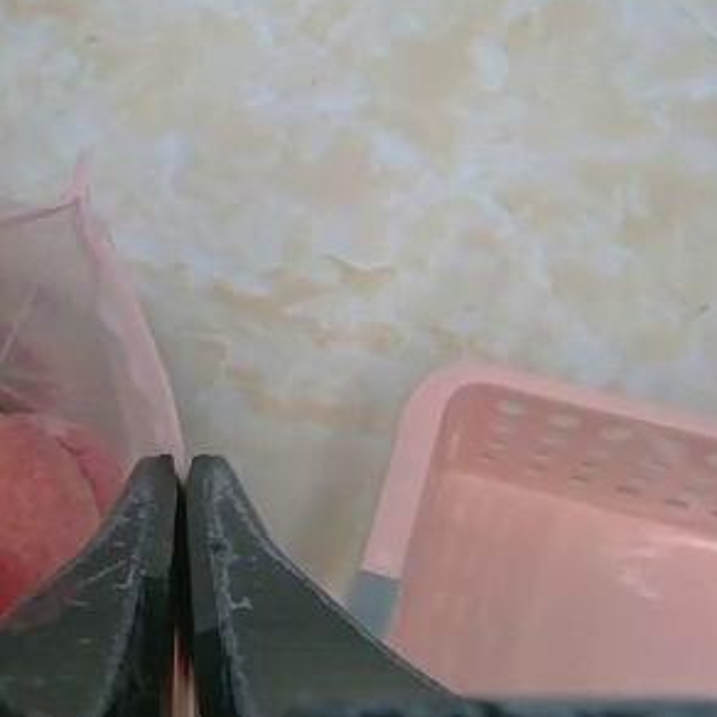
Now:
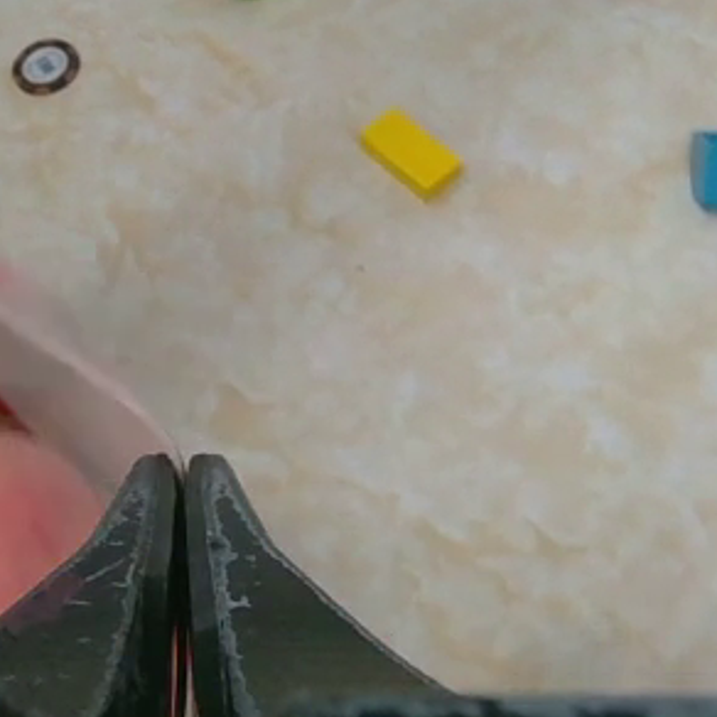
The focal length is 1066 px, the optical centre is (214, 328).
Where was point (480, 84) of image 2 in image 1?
out of view
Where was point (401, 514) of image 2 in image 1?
[190, 283]
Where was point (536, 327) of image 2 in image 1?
[295, 56]
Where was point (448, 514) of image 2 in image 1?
[241, 270]
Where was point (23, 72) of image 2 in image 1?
out of view
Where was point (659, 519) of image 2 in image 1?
[463, 220]
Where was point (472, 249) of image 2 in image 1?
out of view
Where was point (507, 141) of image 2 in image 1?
out of view
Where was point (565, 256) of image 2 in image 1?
out of view
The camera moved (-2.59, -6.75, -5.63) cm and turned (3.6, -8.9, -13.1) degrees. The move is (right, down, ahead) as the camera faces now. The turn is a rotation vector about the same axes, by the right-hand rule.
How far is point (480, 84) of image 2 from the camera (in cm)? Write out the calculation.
Same point in image 1: out of view, so can't triangulate
Depth ~ 56.2 cm
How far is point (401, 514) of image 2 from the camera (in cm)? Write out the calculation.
Same point in image 1: (190, 283)
Lens distortion: small
Corrected for the turn = (190, 283) rotated by (-3.6, 8.9, 13.1) degrees = (358, 364)
Disparity in y = 364 - 514 = -150 px
Pixels from centre = 364 - 328 = 36 px
Depth = (focal length * move down - pixels from centre * move ahead) / disparity = (1066 * (-6.75) - 36 * (-5.63)) / (-150) = (-7195.5 - (-202.68)) / (-150) = -6992.82 / (-150) = 46.6 cm
